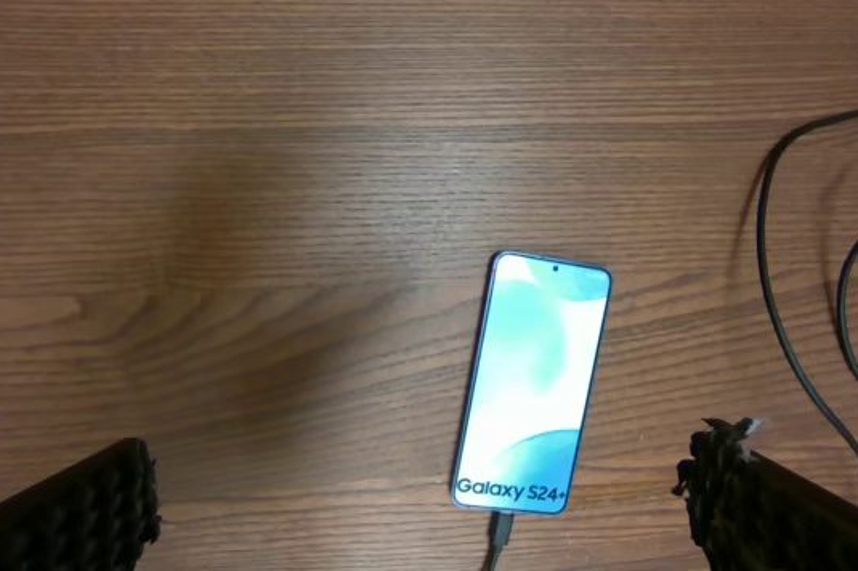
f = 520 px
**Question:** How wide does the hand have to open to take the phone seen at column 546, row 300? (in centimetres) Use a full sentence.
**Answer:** To fit around the phone seen at column 546, row 300, the fingers should spread 7.5 centimetres.

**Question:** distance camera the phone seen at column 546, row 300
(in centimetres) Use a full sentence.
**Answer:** In this image, the depth of the phone seen at column 546, row 300 is roughly 31.1 centimetres.

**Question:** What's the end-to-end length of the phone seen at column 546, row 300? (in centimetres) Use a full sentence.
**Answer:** Tip to tip, the phone seen at column 546, row 300 measures about 15.7 centimetres.

